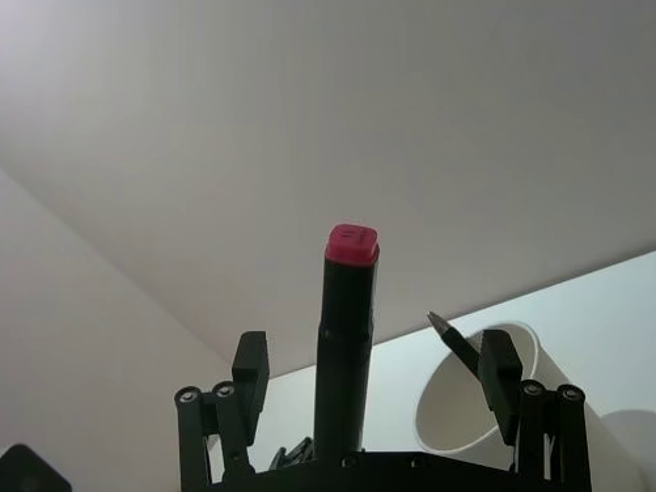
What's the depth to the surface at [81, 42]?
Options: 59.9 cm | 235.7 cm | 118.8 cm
59.9 cm
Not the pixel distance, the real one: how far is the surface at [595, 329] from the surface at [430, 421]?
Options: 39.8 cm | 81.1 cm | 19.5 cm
19.5 cm
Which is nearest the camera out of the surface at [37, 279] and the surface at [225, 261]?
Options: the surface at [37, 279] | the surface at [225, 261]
the surface at [225, 261]
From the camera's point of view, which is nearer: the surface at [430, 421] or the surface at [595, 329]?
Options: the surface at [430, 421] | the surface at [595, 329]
the surface at [430, 421]
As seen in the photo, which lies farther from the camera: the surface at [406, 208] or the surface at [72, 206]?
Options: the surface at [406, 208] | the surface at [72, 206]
the surface at [72, 206]
